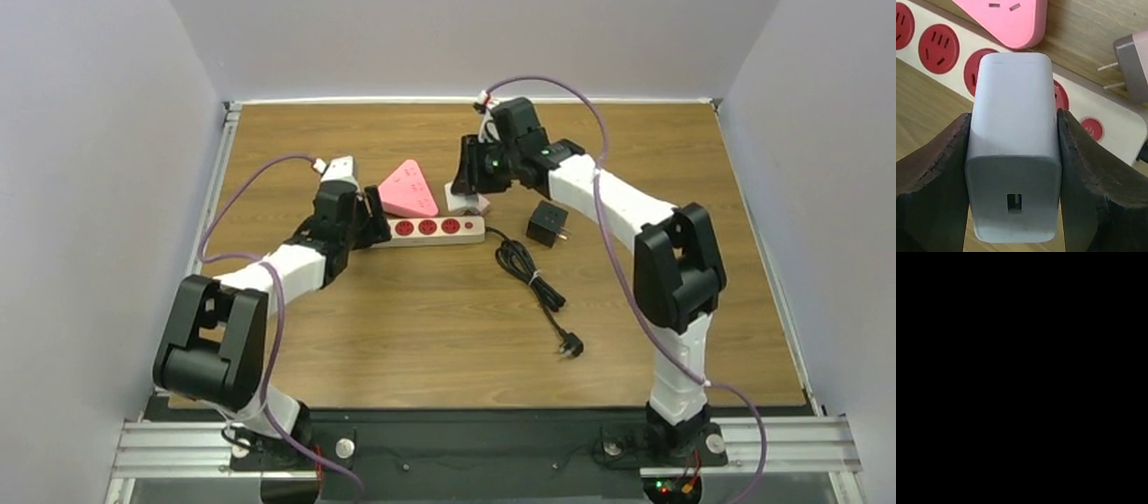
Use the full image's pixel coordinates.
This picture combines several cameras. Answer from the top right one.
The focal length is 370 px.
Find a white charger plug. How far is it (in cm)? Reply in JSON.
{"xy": [1011, 144], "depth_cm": 11.7}
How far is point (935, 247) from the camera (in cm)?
8.7
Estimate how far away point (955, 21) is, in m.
0.269
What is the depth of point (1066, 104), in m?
0.231
